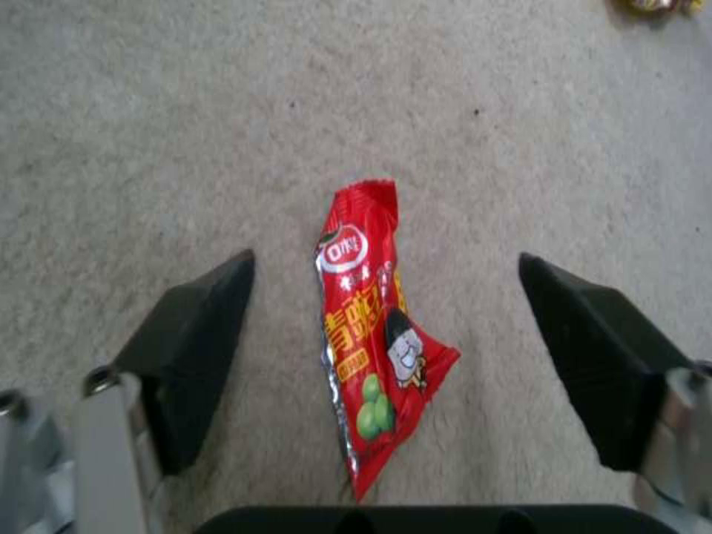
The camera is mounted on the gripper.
Q1. Tell me if the spot at pixel column 552, row 397 is beyond 40 cm from the camera.
a: No
b: Yes
A1. a

Q2. Given the spot at pixel column 506, row 325 and the red snack wrapper at pixel column 374, row 337, return the one farther from the camera.
a: the red snack wrapper at pixel column 374, row 337
b: the spot at pixel column 506, row 325
A2. b

Q3. What's the distance from my viewpoint to the spot at pixel column 535, row 159?
a: 20.2 cm
b: 12.7 cm
A3. a

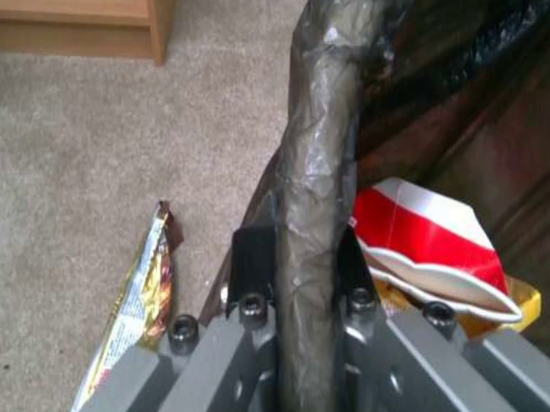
Q4. Tell me if the snack wrapper at pixel column 138, row 299 is beyond 70 cm from the camera.
a: No
b: Yes
A4. a

Q5. Given the spot at pixel column 62, row 210 and the spot at pixel column 247, row 60, return the one farther from the camera.
a: the spot at pixel column 62, row 210
b: the spot at pixel column 247, row 60
A5. b

Q6. What's the distance from my viewpoint to the spot at pixel column 167, row 128?
a: 54.4 cm
b: 25.5 cm
A6. a

